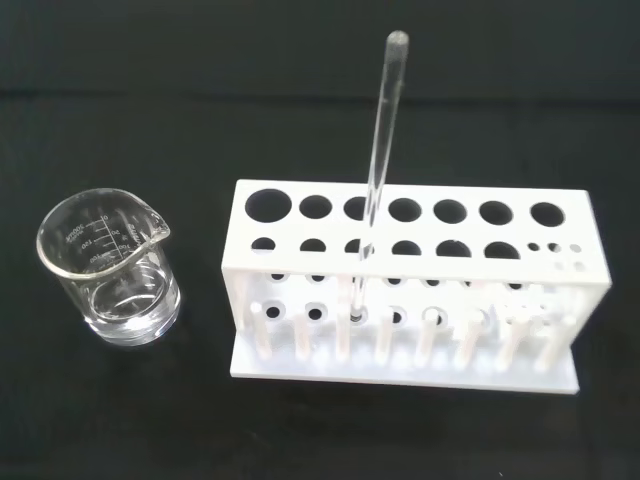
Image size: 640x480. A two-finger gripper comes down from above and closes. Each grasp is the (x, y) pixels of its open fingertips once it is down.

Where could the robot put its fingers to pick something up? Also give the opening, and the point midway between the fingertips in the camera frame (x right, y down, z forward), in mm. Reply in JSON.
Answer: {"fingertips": [[42, 289], [179, 228]], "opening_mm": 90, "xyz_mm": [-133, 11, 391]}

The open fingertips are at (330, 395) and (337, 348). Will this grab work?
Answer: No

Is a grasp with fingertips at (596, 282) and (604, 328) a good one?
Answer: No

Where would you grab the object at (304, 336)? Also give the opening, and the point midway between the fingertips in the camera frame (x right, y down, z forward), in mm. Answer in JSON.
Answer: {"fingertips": [[407, 126], [408, 75]], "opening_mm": 33, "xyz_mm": [37, -61, 264]}

